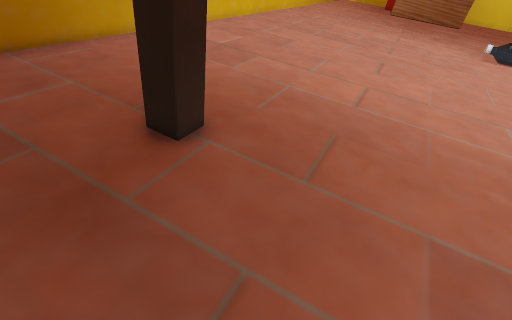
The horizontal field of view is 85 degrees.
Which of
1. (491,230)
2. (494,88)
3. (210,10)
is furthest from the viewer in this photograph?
(210,10)

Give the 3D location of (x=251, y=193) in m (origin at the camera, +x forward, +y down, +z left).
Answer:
(0.372, 0.045, 0.006)

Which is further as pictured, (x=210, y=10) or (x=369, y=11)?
(x=369, y=11)

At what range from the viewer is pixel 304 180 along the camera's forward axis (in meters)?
0.410

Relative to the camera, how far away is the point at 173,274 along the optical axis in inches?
10.50

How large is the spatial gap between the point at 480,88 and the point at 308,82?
635mm

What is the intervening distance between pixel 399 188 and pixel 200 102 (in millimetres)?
341

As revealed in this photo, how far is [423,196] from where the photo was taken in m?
0.417

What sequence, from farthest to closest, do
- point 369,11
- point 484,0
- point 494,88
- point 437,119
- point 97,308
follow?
1. point 484,0
2. point 369,11
3. point 494,88
4. point 437,119
5. point 97,308

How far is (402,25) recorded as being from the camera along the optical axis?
1.983 metres

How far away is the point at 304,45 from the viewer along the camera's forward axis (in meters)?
1.095

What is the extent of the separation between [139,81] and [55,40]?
0.323 m

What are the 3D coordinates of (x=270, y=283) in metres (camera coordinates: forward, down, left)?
(0.273, 0.121, -0.014)

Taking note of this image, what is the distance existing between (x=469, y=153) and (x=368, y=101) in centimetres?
24.5

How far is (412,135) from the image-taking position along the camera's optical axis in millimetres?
578

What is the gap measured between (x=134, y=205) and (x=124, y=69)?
45.6 centimetres

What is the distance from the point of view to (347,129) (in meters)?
0.561

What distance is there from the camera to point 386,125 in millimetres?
600

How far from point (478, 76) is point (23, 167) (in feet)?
4.548

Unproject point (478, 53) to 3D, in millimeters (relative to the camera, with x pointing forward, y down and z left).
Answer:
(1472, -562, -1174)

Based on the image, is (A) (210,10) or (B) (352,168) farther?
(A) (210,10)

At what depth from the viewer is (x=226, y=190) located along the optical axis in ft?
1.216

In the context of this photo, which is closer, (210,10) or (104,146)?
(104,146)
